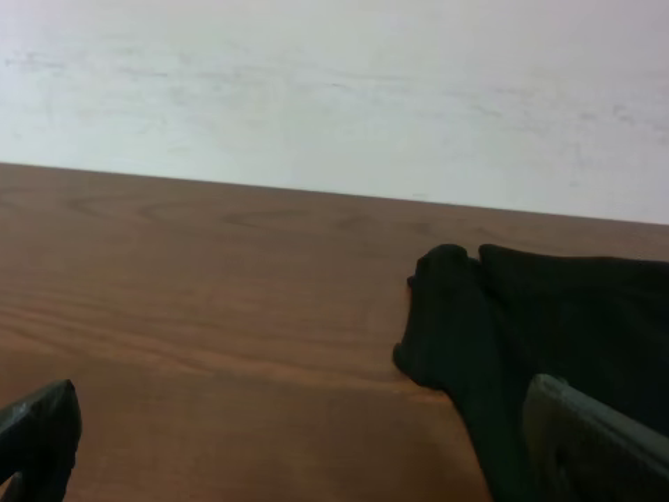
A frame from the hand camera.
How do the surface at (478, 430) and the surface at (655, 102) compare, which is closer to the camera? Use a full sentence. From the camera's viewpoint, the closer of the surface at (478, 430) and the surface at (655, 102) is the surface at (478, 430).
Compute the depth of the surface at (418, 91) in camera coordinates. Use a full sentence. Looking through the camera, the surface at (418, 91) is about 54.2 cm away.
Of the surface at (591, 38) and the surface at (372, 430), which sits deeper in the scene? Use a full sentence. Of the surface at (591, 38) and the surface at (372, 430), the camera is farther from the surface at (591, 38).
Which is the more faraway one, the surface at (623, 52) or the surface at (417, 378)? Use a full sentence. As for the surface at (623, 52) and the surface at (417, 378), the farther away is the surface at (623, 52).
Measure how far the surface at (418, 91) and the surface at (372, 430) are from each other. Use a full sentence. The actual distance between the surface at (418, 91) and the surface at (372, 430) is close to 39.8 cm.
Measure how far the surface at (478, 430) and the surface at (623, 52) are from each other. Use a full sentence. The real-world distance between the surface at (478, 430) and the surface at (623, 52) is approximately 45.7 cm.
